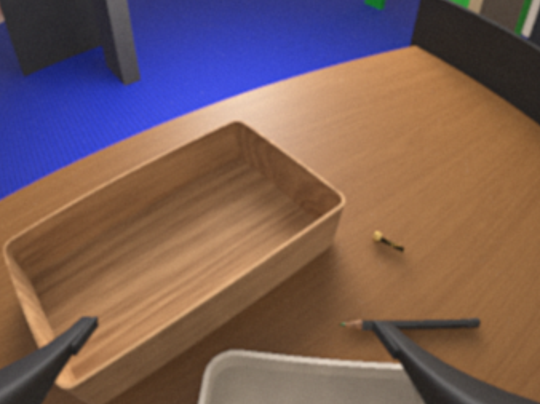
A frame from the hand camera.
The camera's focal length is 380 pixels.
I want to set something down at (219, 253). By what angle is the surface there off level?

About 0°

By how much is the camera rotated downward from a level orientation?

About 47°

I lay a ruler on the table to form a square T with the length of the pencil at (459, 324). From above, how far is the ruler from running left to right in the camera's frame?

About 88°

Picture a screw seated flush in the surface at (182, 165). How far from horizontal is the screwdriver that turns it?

About 0°

